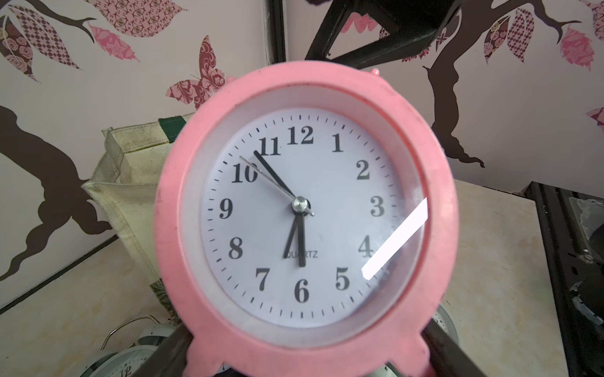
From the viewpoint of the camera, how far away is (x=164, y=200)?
8.3 cm

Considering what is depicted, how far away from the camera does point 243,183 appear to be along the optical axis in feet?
0.29

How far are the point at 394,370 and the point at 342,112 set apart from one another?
0.903 feet

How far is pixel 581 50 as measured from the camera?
1.381 ft

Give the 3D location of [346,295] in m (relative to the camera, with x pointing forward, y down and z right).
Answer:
(0.078, 0.033, 0.015)

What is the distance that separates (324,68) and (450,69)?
610mm

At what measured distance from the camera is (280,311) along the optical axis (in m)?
0.08

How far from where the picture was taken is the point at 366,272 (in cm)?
7.9

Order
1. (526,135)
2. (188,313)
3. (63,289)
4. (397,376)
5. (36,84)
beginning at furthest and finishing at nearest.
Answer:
(526,135)
(63,289)
(36,84)
(397,376)
(188,313)

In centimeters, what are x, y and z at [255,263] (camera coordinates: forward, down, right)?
(8.3, 2.5, -1.6)

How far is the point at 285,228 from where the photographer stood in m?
0.09

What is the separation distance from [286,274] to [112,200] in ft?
0.74

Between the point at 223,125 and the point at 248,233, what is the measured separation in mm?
40

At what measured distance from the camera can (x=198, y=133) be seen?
8.8 cm

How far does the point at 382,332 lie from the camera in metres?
0.07

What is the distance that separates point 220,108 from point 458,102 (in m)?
0.65

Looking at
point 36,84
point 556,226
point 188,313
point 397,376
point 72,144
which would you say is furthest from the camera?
point 556,226

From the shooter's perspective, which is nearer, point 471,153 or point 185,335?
point 185,335

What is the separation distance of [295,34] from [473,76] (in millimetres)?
502

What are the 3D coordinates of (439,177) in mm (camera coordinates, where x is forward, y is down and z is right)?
(78, -3, 46)

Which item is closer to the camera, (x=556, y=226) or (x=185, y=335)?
(x=185, y=335)

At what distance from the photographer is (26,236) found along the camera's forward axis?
403mm

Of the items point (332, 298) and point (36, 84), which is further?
point (36, 84)
